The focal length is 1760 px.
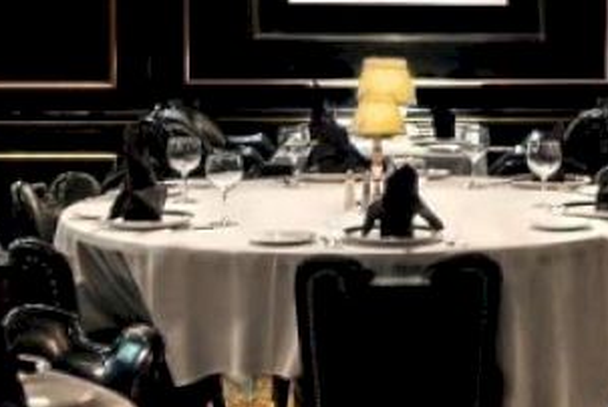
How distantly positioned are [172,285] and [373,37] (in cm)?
434

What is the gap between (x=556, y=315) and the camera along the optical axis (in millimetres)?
4537

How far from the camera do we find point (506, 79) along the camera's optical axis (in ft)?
28.5

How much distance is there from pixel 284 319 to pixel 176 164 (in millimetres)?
1021

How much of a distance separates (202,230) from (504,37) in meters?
4.15

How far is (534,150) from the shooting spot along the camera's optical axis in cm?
560

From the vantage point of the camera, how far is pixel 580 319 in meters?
4.62

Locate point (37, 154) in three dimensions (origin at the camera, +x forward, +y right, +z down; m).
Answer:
(8.78, -1.32, -0.24)

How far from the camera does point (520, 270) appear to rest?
14.7ft

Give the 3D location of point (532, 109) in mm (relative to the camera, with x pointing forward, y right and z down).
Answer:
(8670, 1131, -463)

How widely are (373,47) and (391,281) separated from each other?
15.4 ft

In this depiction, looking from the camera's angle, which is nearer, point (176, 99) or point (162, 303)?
point (162, 303)

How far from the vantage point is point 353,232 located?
4798 mm

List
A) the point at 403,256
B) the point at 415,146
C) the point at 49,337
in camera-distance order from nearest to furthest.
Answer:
1. the point at 49,337
2. the point at 403,256
3. the point at 415,146

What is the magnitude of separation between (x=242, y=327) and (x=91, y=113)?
14.3 feet

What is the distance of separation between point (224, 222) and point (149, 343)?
2.09m

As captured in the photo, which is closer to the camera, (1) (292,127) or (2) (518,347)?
(2) (518,347)

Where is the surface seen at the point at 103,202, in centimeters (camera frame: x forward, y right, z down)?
(550, -62, 0)

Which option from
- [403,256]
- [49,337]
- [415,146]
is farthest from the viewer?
[415,146]

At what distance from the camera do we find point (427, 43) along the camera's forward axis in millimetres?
8741

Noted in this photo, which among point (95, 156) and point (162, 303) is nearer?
point (162, 303)

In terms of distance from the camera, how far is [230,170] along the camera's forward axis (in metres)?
5.17

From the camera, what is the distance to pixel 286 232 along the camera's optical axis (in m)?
4.75
